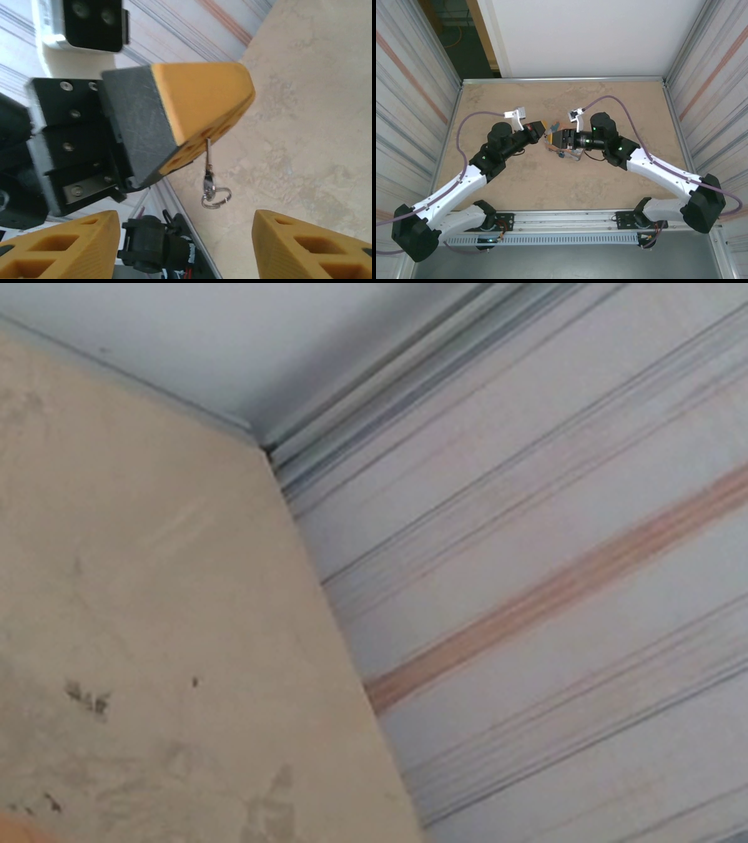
Prompt: The spot at pixel (164, 447) is how far from the camera?
Options: 151 centimetres | 73 centimetres
Response: 73 centimetres

Prompt: The spot at pixel (232, 497) is how far from the camera?
Options: 19 centimetres | 39 centimetres | 78 centimetres
Response: 78 centimetres

Prompt: The spot at pixel (154, 688) is how far from the camera?
Options: 38 centimetres | 56 centimetres
Response: 56 centimetres

Prompt: The spot at pixel (731, 690) is how far from the camera?
Options: 104 centimetres | 51 centimetres | 36 centimetres | 73 centimetres
Response: 73 centimetres

Prompt: The spot at pixel (205, 786) is how far from the camera?
Options: 55 centimetres | 106 centimetres
Response: 55 centimetres

Prompt: The spot at pixel (164, 630) is how far from the camera?
Options: 89 centimetres | 132 centimetres | 60 centimetres
Response: 60 centimetres

Prompt: how far away is the spot at pixel (201, 738) from the camera in this shot
Options: 41 centimetres | 57 centimetres
Response: 57 centimetres

Prompt: Based on this photo, what's the distance between the spot at pixel (164, 447) and the spot at pixel (731, 690)?
Options: 76 centimetres | 45 centimetres
Response: 45 centimetres

